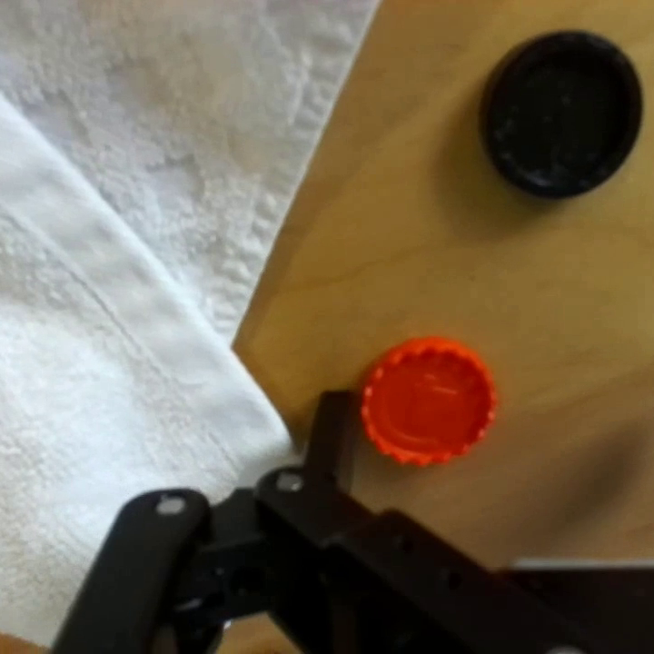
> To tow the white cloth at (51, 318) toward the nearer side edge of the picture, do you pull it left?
yes
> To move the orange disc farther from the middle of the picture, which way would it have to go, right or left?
right
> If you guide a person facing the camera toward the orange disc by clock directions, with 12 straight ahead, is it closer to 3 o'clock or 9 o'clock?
9 o'clock
